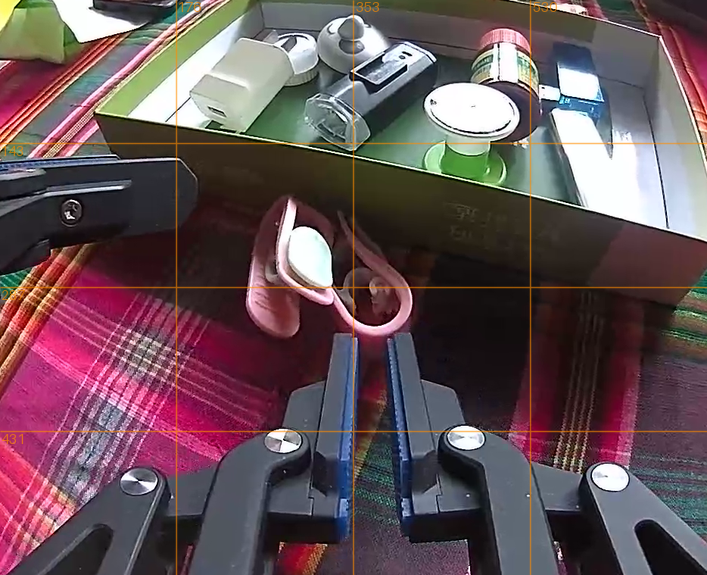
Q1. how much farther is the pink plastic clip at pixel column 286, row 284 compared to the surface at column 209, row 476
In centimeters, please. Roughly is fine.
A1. About 6 centimetres

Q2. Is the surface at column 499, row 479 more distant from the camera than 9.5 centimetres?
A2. No

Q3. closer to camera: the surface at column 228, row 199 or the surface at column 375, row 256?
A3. The surface at column 375, row 256

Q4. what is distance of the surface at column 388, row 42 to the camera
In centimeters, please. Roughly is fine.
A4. About 22 centimetres

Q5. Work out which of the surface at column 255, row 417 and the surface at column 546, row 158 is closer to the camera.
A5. The surface at column 255, row 417

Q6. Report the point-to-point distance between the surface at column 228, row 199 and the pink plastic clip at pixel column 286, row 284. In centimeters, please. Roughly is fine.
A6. About 6 centimetres

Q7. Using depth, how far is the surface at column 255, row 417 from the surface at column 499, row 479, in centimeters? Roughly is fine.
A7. About 8 centimetres

